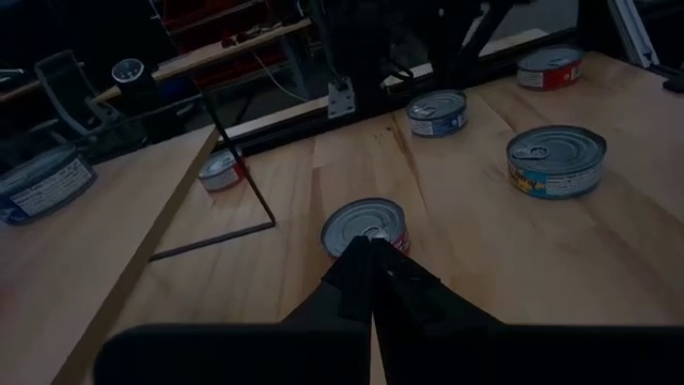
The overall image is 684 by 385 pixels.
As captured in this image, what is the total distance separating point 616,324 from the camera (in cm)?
22.7

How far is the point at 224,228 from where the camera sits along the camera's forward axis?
0.472 metres

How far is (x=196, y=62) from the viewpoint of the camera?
9.328 ft

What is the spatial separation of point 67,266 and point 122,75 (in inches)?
52.88

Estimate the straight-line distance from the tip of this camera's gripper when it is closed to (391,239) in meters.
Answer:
0.209

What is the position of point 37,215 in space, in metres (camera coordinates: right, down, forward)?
(-0.272, 0.017, 0.304)

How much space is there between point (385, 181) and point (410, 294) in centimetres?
37.5

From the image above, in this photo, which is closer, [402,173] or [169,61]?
[402,173]

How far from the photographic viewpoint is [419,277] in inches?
3.05

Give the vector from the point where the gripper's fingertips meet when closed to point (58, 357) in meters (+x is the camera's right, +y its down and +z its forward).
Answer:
(-0.140, 0.054, 0.046)

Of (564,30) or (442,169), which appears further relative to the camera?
(564,30)

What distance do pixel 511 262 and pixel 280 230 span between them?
26.1cm

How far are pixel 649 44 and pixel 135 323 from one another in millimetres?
731

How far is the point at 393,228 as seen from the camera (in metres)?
0.324

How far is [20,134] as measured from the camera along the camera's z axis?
3.021 meters

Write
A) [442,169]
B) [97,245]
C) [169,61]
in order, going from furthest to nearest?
[169,61] > [442,169] > [97,245]

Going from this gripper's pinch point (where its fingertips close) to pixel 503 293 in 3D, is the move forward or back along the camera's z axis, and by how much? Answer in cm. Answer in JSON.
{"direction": "forward", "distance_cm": 16.0}

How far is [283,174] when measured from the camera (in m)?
0.539

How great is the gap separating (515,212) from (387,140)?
0.237 m

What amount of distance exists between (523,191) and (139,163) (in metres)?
0.386

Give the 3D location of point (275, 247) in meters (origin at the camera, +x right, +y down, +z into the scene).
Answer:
(-0.081, 0.060, 0.406)

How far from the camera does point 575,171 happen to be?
0.309 meters

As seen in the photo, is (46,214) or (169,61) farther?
(169,61)

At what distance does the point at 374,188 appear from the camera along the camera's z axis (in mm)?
435

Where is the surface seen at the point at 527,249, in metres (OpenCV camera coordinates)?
(0.157, 0.046, 0.295)

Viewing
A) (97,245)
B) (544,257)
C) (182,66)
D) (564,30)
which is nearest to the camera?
(97,245)

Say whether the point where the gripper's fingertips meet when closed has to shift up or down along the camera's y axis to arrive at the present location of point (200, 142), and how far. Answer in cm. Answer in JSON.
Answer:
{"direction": "up", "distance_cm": 7.0}
